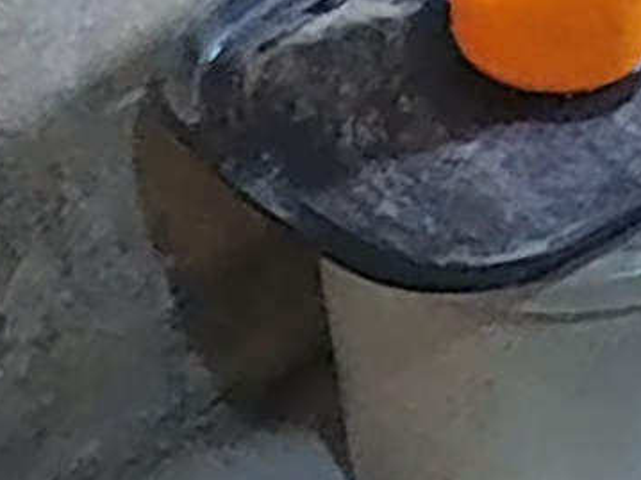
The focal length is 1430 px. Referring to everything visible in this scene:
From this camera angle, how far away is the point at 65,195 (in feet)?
2.805

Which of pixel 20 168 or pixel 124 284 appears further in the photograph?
pixel 124 284

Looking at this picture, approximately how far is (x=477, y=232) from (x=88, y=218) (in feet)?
0.907

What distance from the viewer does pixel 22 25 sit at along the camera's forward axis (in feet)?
2.517

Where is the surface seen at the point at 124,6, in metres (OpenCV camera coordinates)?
(-0.111, -0.132, 0.807)

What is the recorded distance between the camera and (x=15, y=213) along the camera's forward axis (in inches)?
32.96

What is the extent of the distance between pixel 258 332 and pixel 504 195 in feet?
1.137

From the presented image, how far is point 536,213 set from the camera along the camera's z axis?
2.342ft

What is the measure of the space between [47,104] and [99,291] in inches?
6.27

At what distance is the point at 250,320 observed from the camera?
102.3cm

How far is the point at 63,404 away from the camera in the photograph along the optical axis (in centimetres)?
95.7

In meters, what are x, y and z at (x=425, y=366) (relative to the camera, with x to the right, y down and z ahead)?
(0.063, 0.076, 0.858)

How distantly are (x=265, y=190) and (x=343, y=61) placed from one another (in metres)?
0.134

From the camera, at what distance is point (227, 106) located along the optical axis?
751 millimetres

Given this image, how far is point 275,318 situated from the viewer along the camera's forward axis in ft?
3.376

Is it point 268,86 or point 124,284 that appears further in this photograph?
point 124,284

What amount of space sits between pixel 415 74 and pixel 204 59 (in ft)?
0.392

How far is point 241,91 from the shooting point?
0.777 metres

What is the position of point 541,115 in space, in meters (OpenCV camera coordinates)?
(0.120, -0.068, 0.766)

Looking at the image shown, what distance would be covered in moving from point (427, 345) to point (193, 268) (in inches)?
8.34
